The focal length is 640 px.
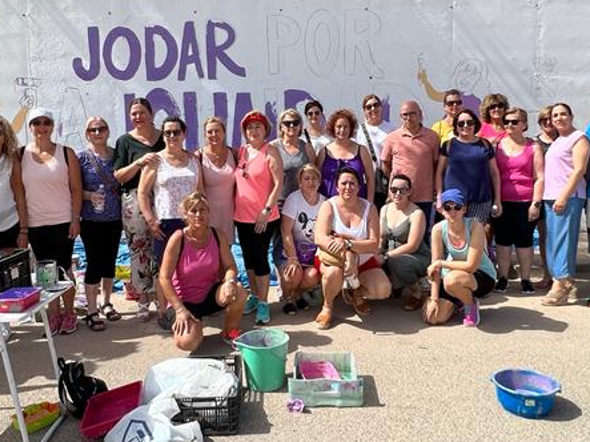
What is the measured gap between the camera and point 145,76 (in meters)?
7.48

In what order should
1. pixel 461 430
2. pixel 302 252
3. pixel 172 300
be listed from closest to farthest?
pixel 461 430 → pixel 172 300 → pixel 302 252

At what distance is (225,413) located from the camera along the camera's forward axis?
3.35m

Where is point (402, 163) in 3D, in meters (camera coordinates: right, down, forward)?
(0.93, -0.51, 5.57)

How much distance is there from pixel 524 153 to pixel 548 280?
124 centimetres

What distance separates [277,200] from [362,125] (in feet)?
6.57

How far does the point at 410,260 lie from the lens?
521cm

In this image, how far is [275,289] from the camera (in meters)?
6.18

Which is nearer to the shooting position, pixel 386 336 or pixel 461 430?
pixel 461 430

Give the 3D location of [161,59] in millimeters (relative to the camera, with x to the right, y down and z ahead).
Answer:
(-1575, -1915, 7466)

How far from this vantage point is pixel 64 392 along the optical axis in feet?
11.9

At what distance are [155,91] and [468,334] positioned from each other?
4.64 m

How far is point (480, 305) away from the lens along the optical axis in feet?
18.1

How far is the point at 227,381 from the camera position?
3.55m

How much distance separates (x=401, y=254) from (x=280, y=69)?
10.7 feet

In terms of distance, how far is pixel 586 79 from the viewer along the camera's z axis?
7559 mm

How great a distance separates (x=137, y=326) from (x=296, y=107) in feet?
11.7

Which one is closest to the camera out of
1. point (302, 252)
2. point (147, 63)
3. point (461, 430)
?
point (461, 430)

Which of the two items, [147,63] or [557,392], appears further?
[147,63]

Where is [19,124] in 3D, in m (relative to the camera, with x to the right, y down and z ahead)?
(-3.27, -1.15, 7.51)

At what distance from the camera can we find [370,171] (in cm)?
544

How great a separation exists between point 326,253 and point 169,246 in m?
1.23

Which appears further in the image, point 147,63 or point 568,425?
point 147,63
